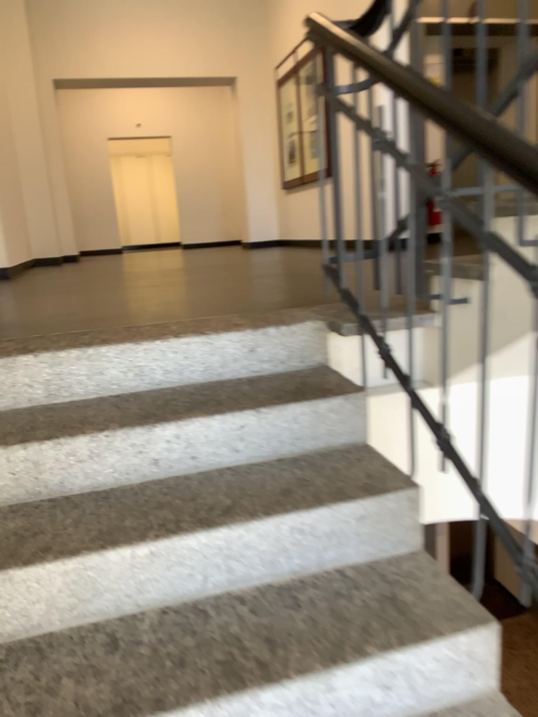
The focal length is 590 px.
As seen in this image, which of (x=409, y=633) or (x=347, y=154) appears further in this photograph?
(x=347, y=154)

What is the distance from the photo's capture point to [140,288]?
3111 mm

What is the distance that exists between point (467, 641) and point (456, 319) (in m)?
0.98

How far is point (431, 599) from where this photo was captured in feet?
4.14

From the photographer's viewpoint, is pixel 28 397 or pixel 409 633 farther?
pixel 28 397

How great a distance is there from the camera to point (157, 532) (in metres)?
1.29

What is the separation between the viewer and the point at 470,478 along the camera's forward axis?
4.28 ft

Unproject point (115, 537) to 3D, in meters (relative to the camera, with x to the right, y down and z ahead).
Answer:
(-0.33, 0.40, 1.28)

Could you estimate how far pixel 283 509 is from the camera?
4.48 feet

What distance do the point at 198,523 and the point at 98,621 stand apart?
292mm

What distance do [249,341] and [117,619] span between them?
89 cm

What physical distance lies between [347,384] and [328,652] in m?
0.83

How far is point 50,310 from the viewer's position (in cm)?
250

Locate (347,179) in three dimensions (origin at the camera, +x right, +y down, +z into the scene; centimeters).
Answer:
(25, -54, 185)

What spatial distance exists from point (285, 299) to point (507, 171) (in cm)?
142

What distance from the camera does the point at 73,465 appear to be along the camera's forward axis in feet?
4.88

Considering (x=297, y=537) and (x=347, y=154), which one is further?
(x=347, y=154)

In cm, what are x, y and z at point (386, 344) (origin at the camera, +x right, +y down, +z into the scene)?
(39, -2, 194)

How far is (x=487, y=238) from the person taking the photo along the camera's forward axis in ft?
3.89

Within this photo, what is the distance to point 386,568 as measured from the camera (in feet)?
4.55

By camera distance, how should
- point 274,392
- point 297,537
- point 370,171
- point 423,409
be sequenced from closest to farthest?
point 297,537 → point 423,409 → point 274,392 → point 370,171

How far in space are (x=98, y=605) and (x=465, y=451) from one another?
1.13 metres

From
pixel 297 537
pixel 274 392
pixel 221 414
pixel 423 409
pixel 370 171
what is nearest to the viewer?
pixel 297 537
